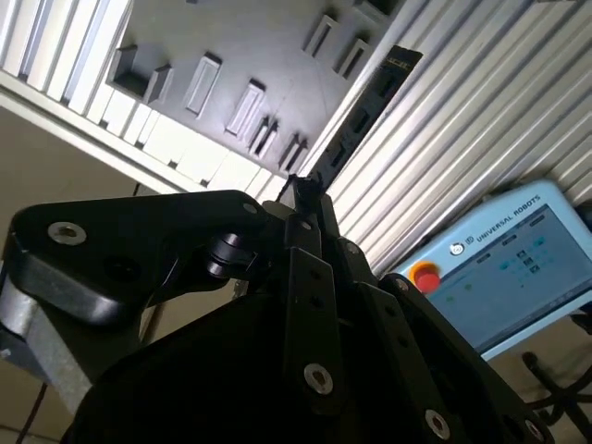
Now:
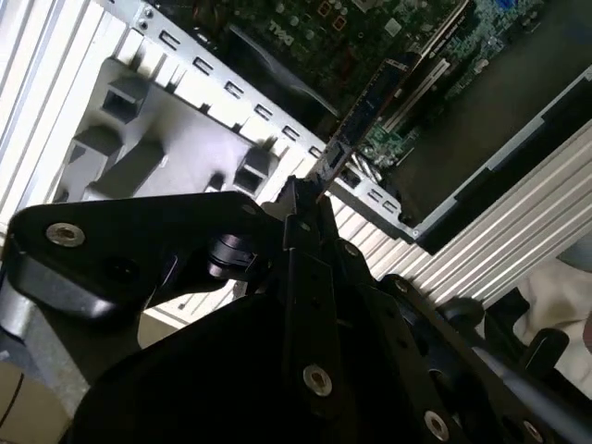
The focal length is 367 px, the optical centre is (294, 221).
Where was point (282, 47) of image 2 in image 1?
out of view
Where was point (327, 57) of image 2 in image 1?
out of view
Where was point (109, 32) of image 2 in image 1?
out of view
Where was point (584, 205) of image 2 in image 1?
out of view
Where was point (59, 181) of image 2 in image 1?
[127, 29]
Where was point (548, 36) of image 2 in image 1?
out of view
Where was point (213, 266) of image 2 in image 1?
on the gripper
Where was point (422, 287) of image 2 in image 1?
[562, 177]
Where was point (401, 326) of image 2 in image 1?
on the gripper
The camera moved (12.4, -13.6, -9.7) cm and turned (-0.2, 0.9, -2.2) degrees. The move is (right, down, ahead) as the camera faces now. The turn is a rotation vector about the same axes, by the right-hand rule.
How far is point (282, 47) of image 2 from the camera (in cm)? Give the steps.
In image 1: out of view, so can't triangulate
Estimated depth ≈ 35.6 cm
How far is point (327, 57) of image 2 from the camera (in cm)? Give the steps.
In image 1: out of view, so can't triangulate
Estimated depth ≈ 36.1 cm
